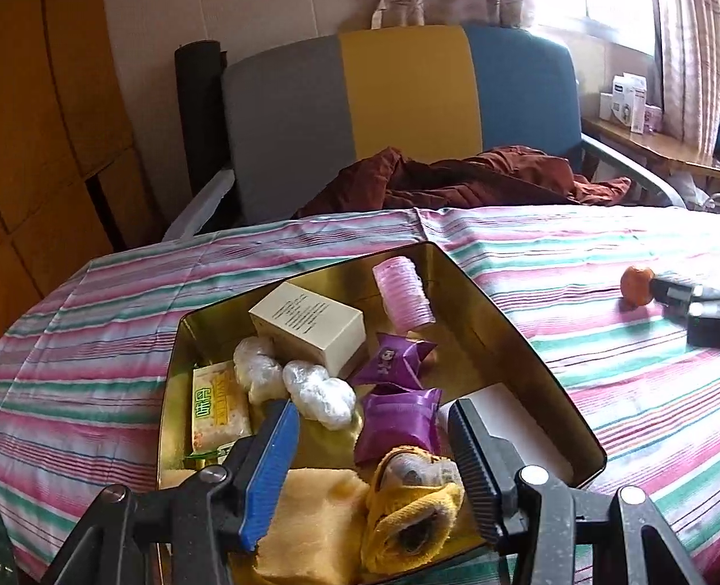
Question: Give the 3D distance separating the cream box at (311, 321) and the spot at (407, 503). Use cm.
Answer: about 17.3 centimetres

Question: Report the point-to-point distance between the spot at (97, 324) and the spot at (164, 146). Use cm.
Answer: about 107.1 centimetres

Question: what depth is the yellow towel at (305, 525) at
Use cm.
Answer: about 15.5 centimetres

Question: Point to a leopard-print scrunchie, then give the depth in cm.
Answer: I don't see the leopard-print scrunchie anywhere in the frame.

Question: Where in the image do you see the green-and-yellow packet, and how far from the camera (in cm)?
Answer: (216, 410), 26.9 centimetres

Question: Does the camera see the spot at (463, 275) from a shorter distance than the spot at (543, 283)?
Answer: yes

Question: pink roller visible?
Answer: yes

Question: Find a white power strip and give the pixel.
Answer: I'd need a view that shows the white power strip, and this one doesn't.

